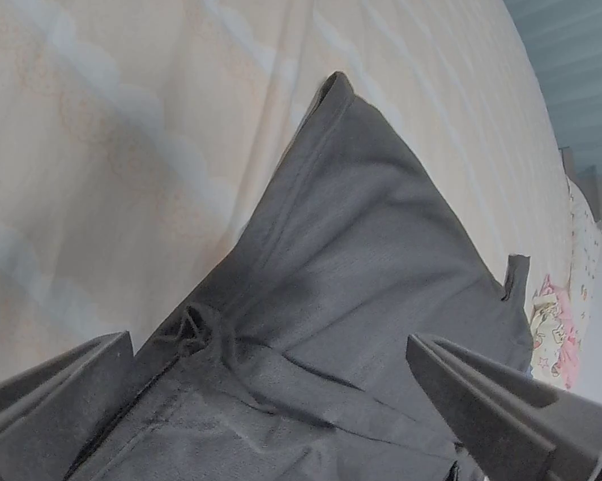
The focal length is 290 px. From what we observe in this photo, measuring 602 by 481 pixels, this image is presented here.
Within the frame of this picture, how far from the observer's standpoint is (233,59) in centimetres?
13.1

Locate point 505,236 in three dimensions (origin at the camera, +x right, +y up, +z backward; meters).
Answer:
(0.307, -0.003, -0.402)

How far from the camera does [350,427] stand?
0.18 meters

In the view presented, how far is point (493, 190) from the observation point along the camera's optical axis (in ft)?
1.20

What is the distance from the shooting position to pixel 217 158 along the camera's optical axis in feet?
0.42

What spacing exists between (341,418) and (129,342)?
0.14 meters

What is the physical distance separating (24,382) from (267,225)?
0.11 meters

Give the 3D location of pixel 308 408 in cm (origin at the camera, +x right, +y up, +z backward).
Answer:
(0.6, -9.4, -15.7)

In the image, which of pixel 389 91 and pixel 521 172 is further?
pixel 521 172

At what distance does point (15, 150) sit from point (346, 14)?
0.23 metres

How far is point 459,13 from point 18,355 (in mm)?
602

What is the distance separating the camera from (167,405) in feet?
0.36

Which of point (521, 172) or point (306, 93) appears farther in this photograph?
point (521, 172)

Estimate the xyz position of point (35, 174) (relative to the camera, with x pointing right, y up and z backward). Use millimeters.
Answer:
(-98, 22, -81)

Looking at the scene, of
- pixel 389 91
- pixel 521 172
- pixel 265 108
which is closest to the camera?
pixel 265 108

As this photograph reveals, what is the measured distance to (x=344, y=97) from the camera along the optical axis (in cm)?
16.4

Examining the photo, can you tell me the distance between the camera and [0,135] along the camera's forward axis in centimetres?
7.1

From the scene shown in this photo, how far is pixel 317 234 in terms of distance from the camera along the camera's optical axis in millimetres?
156

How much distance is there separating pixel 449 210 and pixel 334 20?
18.6 cm

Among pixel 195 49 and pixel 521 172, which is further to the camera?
pixel 521 172

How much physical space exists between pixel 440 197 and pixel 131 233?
23.2 cm

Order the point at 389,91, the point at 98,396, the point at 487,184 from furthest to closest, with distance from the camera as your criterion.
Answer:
the point at 487,184 > the point at 389,91 > the point at 98,396

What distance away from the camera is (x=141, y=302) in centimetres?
11.0
